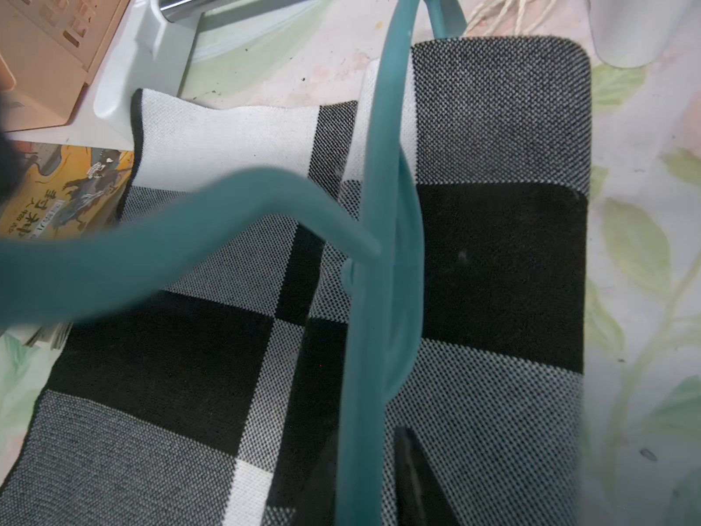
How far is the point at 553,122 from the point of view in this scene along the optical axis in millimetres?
138

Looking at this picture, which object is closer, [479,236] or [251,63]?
[479,236]

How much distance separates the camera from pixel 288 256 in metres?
0.192

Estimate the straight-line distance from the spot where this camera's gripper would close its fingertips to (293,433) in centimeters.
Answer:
5.9

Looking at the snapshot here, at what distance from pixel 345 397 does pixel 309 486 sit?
0.020m

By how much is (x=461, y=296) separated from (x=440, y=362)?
29 mm

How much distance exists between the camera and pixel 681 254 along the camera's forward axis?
132 millimetres

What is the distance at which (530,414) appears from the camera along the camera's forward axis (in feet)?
0.368

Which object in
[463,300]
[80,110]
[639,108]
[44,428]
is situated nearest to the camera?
[463,300]

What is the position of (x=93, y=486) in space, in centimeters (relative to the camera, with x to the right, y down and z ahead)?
(-15.9, 12.9, 18.7)

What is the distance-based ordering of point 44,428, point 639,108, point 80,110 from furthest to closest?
1. point 80,110
2. point 44,428
3. point 639,108

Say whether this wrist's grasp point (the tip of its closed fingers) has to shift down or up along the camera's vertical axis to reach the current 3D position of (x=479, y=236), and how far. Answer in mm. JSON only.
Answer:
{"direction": "up", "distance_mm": 65}

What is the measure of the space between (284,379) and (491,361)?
109mm

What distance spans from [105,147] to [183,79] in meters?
0.099

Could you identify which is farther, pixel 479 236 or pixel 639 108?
pixel 639 108

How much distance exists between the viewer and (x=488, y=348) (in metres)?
0.123

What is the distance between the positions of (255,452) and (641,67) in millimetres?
299

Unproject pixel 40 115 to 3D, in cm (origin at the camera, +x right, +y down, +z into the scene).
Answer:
(-31.9, -14.2, 32.8)

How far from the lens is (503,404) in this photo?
0.116m

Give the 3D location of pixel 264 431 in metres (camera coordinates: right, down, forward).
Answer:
(-0.046, 0.086, 0.161)

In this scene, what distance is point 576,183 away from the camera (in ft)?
0.427

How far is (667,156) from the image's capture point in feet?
0.482

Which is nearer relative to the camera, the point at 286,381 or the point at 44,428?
the point at 286,381

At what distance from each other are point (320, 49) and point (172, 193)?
167 mm

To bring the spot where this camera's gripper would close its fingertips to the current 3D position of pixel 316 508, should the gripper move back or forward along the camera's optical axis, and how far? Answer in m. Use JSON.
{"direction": "back", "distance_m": 0.029}

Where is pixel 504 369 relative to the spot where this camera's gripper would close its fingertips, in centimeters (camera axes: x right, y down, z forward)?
(5.9, -1.2, 2.6)

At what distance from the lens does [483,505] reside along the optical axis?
108 mm
